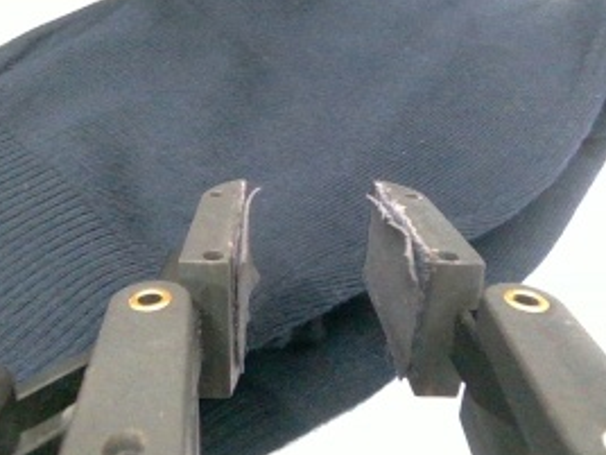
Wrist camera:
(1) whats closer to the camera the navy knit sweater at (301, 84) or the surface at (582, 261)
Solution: the surface at (582, 261)
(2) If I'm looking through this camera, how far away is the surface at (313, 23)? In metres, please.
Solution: 0.261 m
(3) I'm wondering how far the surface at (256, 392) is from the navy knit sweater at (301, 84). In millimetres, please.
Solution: 150 mm
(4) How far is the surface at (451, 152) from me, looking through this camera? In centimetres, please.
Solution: 19.4 cm
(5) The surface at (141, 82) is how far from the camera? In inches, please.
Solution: 8.4 in
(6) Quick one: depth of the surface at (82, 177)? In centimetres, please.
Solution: 17.4 cm
